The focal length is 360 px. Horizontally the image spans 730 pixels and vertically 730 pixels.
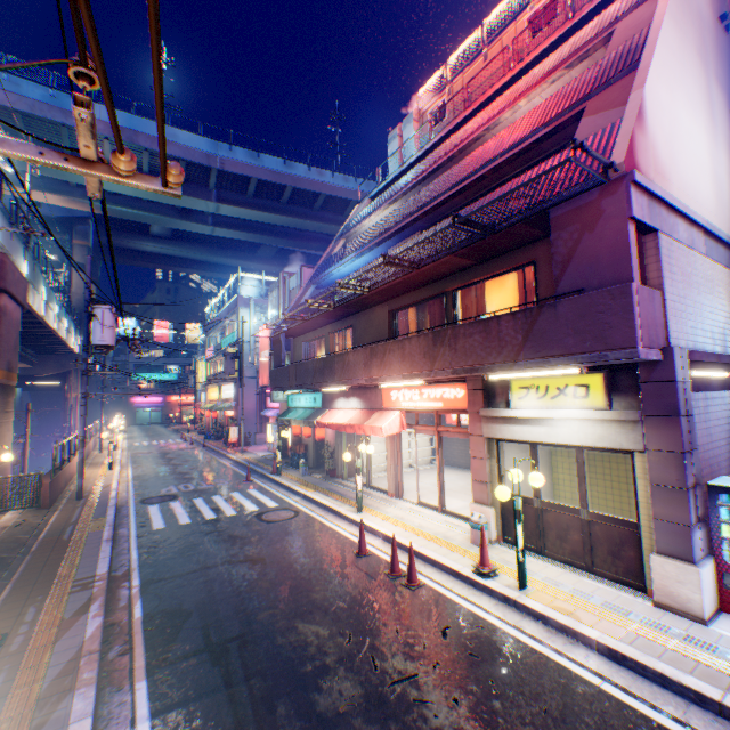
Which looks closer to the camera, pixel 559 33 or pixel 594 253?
pixel 594 253

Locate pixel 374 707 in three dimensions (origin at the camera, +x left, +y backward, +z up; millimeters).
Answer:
(-123, -4613, -4332)

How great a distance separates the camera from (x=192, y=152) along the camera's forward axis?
3172 centimetres

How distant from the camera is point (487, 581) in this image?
7230 millimetres

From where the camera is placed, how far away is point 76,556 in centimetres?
904

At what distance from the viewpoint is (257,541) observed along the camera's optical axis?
1020cm

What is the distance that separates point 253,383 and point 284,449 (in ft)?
29.8

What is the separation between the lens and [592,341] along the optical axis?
20.8 ft

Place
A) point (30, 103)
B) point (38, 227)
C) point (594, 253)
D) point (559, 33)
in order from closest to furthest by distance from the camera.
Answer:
point (594, 253)
point (559, 33)
point (30, 103)
point (38, 227)

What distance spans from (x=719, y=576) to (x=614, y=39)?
12.4m

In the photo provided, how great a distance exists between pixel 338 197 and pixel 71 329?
28545 mm

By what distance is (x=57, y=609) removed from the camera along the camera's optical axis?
21.9ft

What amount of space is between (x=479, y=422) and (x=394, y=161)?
19027 mm

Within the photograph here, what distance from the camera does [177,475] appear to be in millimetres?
19922

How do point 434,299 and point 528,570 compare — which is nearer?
point 528,570

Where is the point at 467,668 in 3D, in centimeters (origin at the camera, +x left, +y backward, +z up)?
(-146, -522, -435)

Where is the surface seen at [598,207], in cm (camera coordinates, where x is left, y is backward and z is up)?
(-410, -642, 278)

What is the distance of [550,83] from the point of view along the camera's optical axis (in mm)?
11555

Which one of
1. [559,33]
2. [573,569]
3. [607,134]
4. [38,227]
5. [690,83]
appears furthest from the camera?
[38,227]

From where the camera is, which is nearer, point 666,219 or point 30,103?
point 666,219

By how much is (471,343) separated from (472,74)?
16.9 m

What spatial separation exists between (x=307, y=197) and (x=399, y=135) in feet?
60.1

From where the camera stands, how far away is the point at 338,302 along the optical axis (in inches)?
566
